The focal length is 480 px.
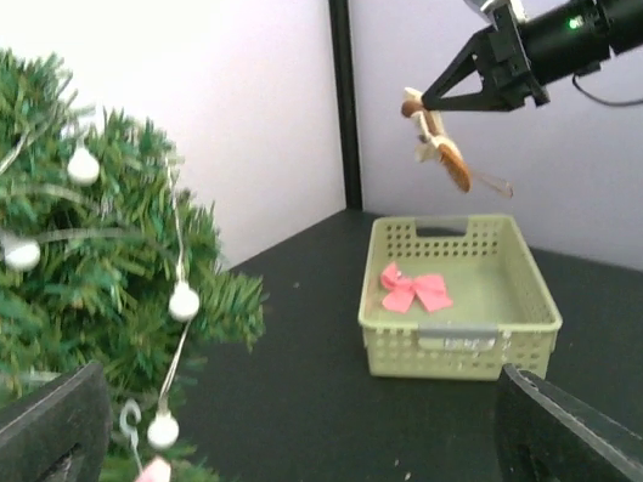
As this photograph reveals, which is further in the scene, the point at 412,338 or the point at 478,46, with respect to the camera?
the point at 412,338

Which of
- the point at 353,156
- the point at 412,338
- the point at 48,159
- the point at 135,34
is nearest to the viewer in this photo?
the point at 48,159

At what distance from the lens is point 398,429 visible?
496 mm

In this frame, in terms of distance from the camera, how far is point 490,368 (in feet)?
1.76

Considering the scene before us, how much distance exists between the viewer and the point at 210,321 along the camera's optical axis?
0.866ft

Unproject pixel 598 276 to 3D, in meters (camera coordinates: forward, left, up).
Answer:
(0.721, -0.410, -0.052)

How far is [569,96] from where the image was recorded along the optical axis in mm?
752

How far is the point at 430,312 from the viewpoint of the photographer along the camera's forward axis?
66.7 cm

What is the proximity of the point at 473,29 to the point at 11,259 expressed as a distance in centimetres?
79.6

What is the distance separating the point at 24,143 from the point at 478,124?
2.558 feet

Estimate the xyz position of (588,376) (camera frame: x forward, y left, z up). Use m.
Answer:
(0.537, -0.294, -0.150)

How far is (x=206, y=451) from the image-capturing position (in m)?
0.49

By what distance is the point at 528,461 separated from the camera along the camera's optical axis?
8.3 cm

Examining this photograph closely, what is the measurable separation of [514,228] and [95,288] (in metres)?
0.61

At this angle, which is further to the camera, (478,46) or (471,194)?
(471,194)

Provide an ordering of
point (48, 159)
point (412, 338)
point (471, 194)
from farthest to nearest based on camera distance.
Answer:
1. point (471, 194)
2. point (412, 338)
3. point (48, 159)

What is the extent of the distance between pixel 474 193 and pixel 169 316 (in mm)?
776

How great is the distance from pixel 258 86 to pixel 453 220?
0.42 meters

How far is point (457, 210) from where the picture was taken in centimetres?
95.2

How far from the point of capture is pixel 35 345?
0.672 ft

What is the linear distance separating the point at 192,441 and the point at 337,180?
27.35 inches

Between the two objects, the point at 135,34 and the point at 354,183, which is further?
the point at 354,183

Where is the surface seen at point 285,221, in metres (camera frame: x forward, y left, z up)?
(0.985, 0.076, 0.040)
